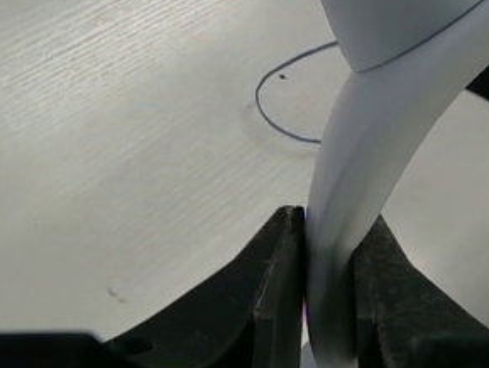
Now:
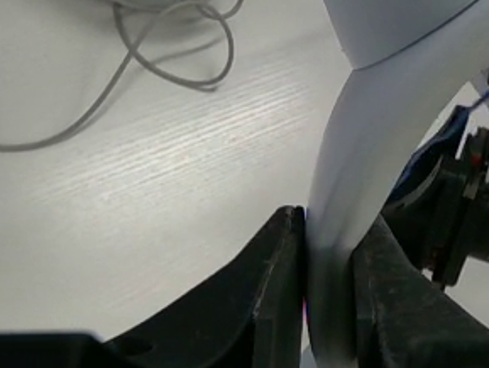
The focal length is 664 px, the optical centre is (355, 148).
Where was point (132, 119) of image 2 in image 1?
out of view
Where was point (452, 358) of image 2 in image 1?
on the gripper
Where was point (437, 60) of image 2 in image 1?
moved
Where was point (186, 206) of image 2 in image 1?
[109, 83]
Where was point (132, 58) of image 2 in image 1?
out of view
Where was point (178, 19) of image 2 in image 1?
out of view
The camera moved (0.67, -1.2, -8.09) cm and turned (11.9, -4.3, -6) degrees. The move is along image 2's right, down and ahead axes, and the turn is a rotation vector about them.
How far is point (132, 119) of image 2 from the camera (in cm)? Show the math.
In image 1: out of view, so can't triangulate
Depth by eye ≈ 51.2 cm
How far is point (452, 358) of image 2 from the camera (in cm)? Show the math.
In image 1: it moves with the camera, so can't triangulate
Depth by eye ≈ 3.3 cm
